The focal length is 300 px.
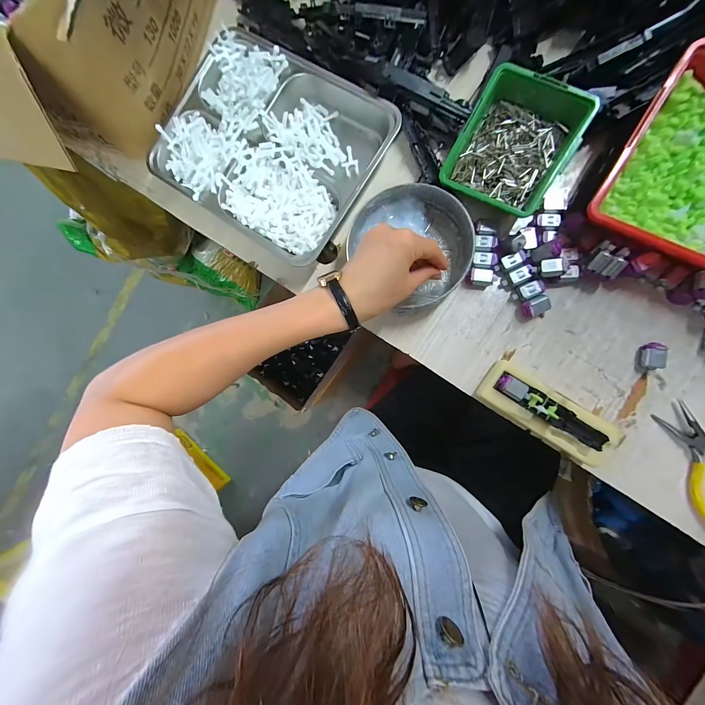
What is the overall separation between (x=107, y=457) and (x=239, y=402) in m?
1.034

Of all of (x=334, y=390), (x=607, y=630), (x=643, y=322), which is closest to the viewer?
(x=607, y=630)

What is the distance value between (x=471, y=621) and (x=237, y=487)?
1.149 meters

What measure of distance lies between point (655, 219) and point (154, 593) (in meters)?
0.498

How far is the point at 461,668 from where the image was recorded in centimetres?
17.1

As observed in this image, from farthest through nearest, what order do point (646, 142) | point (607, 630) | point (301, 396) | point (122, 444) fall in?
point (301, 396)
point (646, 142)
point (607, 630)
point (122, 444)

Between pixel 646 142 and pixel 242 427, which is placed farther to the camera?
pixel 242 427

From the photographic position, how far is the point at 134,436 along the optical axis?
21.4cm

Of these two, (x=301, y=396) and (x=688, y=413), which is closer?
(x=688, y=413)

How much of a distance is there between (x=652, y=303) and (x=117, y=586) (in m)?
0.517

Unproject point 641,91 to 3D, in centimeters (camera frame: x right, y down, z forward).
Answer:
(29.7, -26.9, 30.5)

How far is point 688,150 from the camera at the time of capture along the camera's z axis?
0.963ft

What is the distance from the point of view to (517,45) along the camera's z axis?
1.179 feet

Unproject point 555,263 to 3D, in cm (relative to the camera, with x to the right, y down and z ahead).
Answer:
(22.2, -9.7, 32.3)

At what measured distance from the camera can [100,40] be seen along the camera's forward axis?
0.307 m

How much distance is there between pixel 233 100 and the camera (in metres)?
0.390

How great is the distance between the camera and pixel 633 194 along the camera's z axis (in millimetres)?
300

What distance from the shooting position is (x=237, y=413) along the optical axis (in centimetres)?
118.3

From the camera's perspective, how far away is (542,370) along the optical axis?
34.3 cm

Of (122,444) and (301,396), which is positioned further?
(301,396)

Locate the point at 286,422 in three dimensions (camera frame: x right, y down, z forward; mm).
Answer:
(-251, 266, 1132)

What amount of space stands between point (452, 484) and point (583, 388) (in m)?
0.193

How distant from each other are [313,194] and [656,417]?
0.462 meters
